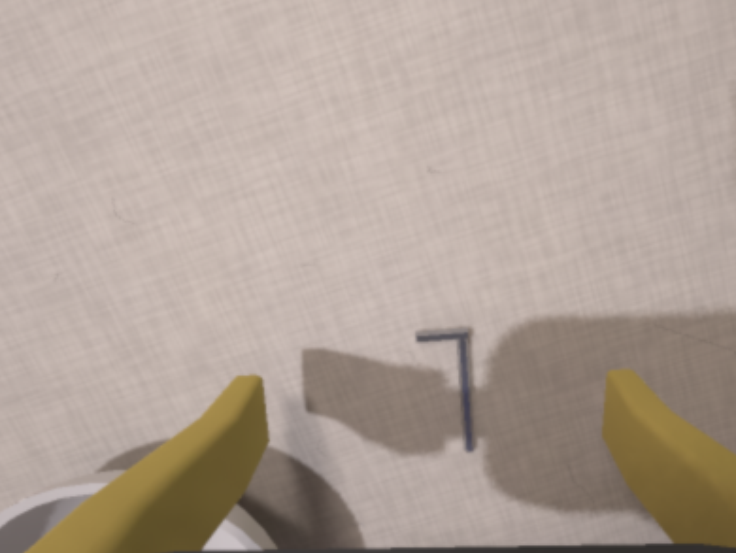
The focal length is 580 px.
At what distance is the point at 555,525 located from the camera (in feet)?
0.61

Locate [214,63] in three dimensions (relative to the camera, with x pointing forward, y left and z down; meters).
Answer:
(0.157, 0.039, -0.055)

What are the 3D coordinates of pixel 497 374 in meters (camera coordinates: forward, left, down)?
(0.173, -0.040, 0.030)

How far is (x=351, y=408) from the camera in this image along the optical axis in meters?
0.18

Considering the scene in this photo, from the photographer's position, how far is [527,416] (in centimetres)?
17.6

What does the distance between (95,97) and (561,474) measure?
0.568ft

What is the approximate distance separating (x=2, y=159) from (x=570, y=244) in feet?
0.51

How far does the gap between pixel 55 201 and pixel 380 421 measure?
0.11 m

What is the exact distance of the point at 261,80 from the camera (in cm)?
15.7

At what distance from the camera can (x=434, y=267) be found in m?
0.17

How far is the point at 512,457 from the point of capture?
0.18m

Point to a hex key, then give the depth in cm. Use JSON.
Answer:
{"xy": [463, 376], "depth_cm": 17.1}

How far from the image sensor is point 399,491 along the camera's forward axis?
0.613ft

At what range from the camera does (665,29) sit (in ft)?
0.47
